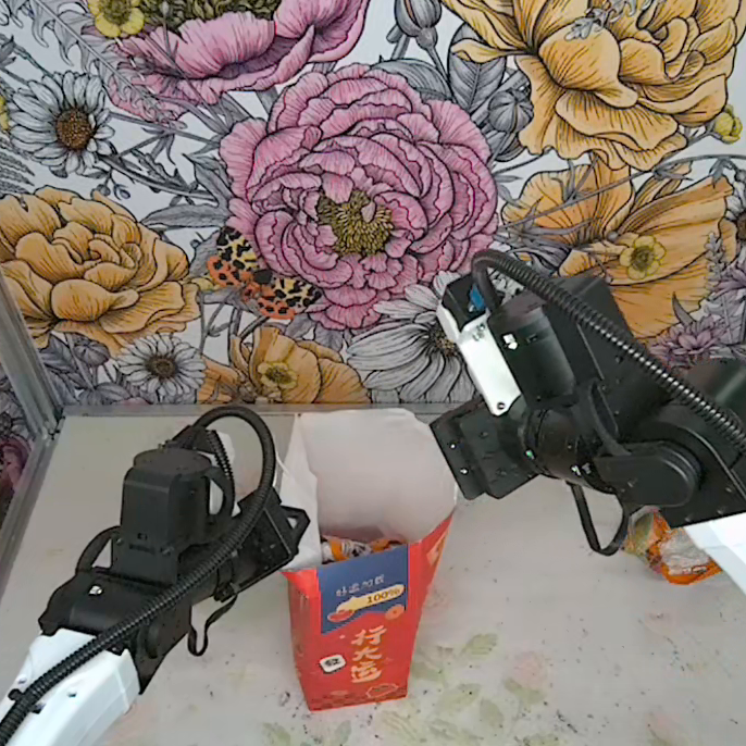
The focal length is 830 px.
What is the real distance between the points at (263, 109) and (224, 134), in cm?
5.6
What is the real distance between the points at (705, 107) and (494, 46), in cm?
25.3
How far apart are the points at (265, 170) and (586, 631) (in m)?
0.678
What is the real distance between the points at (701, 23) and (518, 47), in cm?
19.3
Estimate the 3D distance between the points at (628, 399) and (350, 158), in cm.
64.7
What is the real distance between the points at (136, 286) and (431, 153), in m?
0.432
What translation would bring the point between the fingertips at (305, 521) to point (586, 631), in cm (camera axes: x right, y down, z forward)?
31.8, 14.3, 20.6
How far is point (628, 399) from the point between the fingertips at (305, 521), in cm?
41.8
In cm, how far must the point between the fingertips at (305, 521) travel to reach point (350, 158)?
45.6
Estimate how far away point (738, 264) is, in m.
1.091
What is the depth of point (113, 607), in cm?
55.6
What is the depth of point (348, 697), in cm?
89.9
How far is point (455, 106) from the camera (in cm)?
93.5
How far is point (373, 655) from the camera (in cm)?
85.5
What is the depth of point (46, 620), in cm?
54.5
